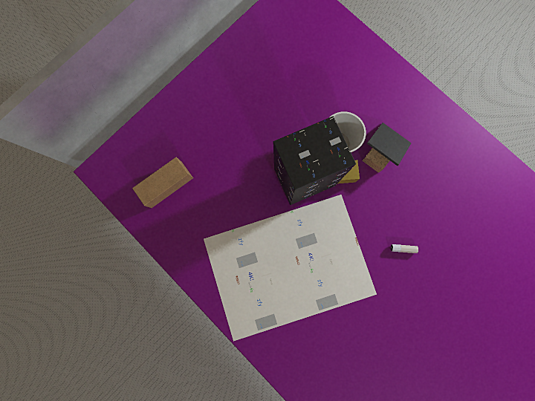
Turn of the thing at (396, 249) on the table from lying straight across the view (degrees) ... 5
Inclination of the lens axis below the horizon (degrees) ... 82
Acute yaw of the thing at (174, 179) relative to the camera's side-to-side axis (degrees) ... 36
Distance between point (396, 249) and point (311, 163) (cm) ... 29
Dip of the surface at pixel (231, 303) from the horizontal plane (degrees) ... 0
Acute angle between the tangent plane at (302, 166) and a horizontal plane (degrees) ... 0
